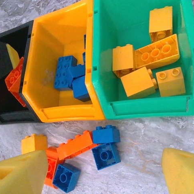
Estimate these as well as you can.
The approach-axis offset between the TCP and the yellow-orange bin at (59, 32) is twenty-five centimetres.
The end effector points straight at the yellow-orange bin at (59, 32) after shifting eight centimetres left and six centimetres up.
